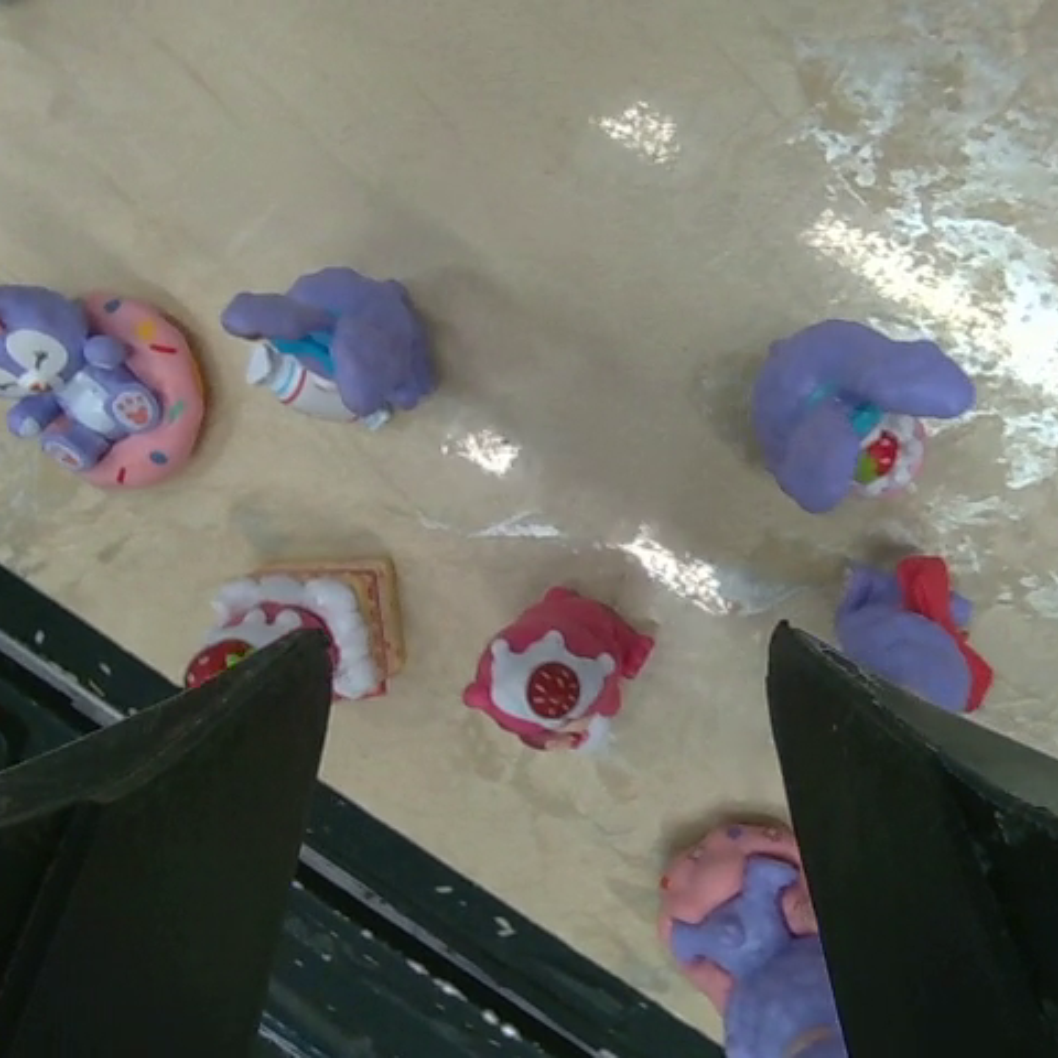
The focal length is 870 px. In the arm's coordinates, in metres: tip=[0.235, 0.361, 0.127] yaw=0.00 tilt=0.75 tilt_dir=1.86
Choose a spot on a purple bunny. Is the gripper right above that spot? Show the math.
Purple bunny: at (840, 395)
Going straight down, the gripper lands at: (645, 542)
Gap right in the image ≈ 0.049 m
Gap up in the image ≈ 0.043 m
Image right, in the arm's axes = (cos(yaw), sin(yaw)) = (cos(0.00), sin(0.00)) = (1.000, 0.000)
Image up, in the arm's axes = (-sin(yaw), cos(yaw)) = (0.000, 1.000)
Move = gap right · image right + gap up · image up = 0.049 · (1.000, 0.000) + 0.043 · (0.000, 1.000) = (0.049, 0.043) m
Target = tip + move = (0.235, 0.361) + (0.049, 0.043) = (0.284, 0.404) m
Distance to move = √(0.049² + 0.043²) = 0.065 m
Lined up (within 0.02 m)? 0.065 ≥ 0.02, so no
